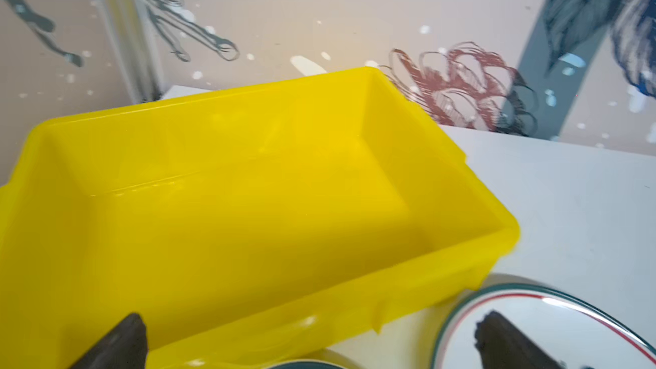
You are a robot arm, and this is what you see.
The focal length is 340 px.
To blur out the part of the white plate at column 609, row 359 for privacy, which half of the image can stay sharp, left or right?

Left.

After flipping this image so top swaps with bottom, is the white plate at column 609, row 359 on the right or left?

Right.

